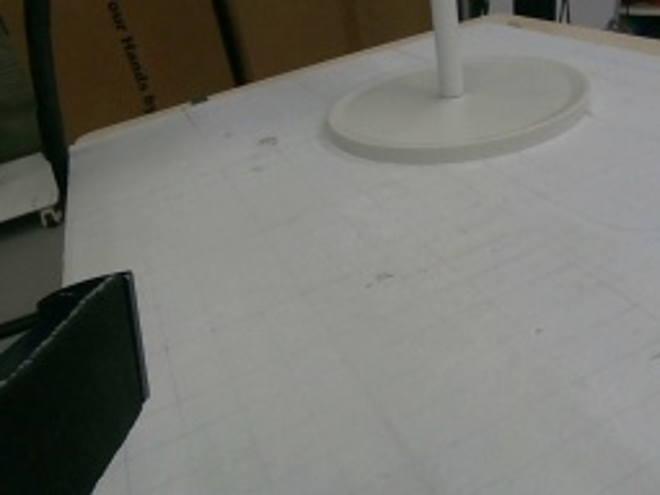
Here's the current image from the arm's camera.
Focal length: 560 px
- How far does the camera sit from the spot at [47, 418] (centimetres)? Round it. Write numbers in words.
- Seven centimetres
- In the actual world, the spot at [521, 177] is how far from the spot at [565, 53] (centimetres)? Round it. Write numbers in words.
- Twenty-five centimetres
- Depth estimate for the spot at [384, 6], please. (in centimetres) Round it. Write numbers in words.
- One hundred sixty-three centimetres
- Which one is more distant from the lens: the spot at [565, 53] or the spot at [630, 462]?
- The spot at [565, 53]
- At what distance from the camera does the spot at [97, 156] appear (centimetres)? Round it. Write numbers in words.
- Fifty-three centimetres
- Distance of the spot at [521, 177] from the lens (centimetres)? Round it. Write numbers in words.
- Thirty-four centimetres
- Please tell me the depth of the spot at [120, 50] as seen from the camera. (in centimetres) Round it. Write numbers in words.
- One hundred forty-seven centimetres
